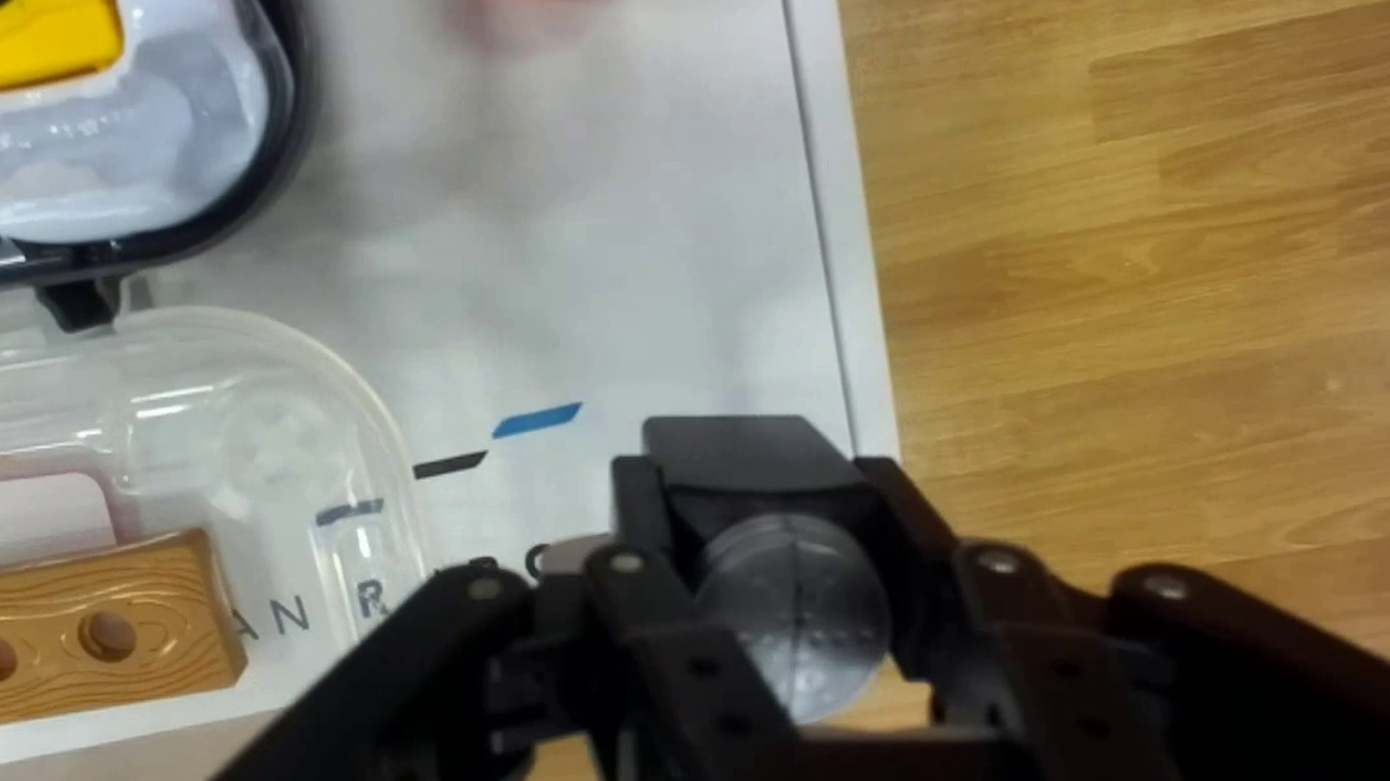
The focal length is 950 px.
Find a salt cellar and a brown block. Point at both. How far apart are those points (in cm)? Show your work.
Salt cellar: pixel (795, 608), depth ≈ 13.6 cm
Brown block: pixel (1, 642), depth ≈ 22.9 cm
Offset in the image plane ≈ 17.2 cm
Depth offset = 22.9 − 13.6 = 9.3 cm
Distance = √(offset in the image plane² + depth offset²) = √(17.2² + 9.3²) = 19.6 cm
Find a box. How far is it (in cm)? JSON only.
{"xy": [258, 436], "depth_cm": 22.3}
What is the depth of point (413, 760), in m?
0.096
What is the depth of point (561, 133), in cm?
21.0
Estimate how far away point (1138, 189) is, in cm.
31.3
